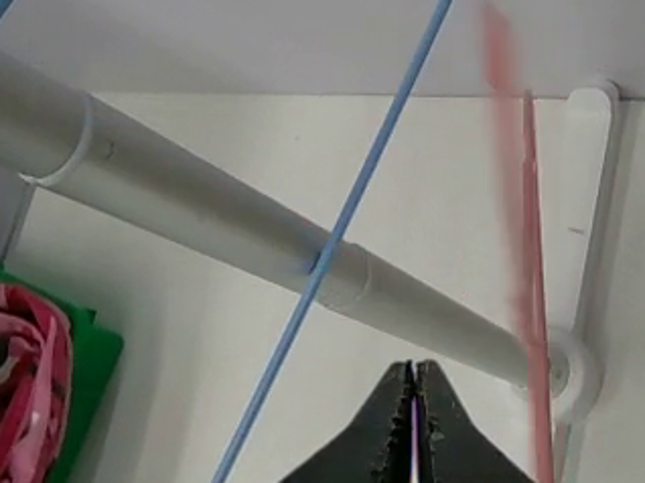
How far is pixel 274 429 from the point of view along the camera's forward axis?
57.5cm

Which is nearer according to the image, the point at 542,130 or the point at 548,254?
the point at 548,254

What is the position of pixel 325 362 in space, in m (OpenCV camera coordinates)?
(0.003, 0.086, 0.567)

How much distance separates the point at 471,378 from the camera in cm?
49.9

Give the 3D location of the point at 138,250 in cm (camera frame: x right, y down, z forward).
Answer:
(-15.6, 0.8, 71.2)

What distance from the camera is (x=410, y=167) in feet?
1.88

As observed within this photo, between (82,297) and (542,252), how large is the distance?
1.426 ft

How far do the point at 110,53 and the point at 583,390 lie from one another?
0.47m

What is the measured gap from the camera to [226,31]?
575mm

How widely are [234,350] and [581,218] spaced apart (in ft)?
0.94

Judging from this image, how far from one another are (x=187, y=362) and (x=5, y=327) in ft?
0.43

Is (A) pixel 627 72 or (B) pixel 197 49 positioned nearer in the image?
(A) pixel 627 72

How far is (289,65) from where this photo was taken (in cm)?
60.4

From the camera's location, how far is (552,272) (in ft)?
1.53

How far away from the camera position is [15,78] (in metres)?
0.16

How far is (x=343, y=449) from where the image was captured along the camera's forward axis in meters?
0.10

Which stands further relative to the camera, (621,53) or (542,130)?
(542,130)

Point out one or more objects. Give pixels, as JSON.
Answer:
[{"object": "blue hanger", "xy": [422, 57]}]
